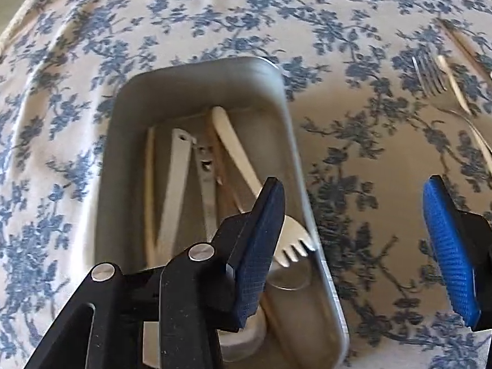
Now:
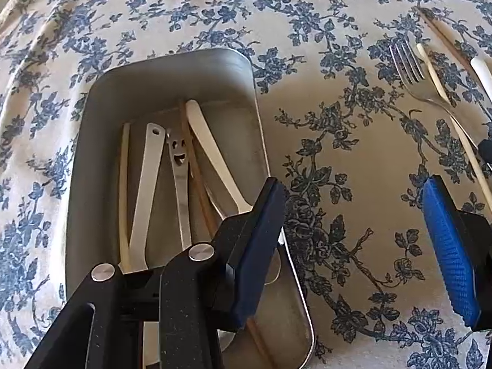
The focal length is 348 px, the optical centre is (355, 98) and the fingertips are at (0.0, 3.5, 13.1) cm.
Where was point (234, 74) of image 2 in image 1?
[260, 82]
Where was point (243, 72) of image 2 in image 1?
[268, 79]
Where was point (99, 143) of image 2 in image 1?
[123, 147]
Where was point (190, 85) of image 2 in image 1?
[215, 92]
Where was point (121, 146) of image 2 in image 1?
[146, 151]
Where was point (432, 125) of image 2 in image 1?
[454, 136]
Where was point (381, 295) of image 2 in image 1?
[405, 300]
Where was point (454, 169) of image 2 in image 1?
[475, 179]
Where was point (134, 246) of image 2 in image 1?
[162, 250]
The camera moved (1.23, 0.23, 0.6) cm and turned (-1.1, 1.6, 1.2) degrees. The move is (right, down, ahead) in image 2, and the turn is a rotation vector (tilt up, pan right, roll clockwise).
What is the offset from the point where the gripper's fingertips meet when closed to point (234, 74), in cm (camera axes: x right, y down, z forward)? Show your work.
Match in image 1: (260, 82)
Lens distortion: too large to triangulate
Depth by eye ~ 24.1 cm
Right of the camera ~ -8.7 cm
Down from the camera ~ -1.7 cm
From the fingertips = (right, down, depth) - fingertips = (-8.7, -1.7, 24.1) - (0.0, 3.5, 13.1) = (-8.7, -5.2, 11.0) cm
Between the fingers? no
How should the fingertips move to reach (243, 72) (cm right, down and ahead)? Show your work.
Match in image 1: (268, 79)
Lens distortion: too large to triangulate
Depth by eye ~ 23.4 cm
Right of the camera ~ -7.8 cm
Down from the camera ~ -1.8 cm
From the fingertips = (right, down, depth) - fingertips = (-7.8, -1.8, 23.4) - (0.0, 3.5, 13.1) = (-7.8, -5.3, 10.3) cm
Between the fingers? no
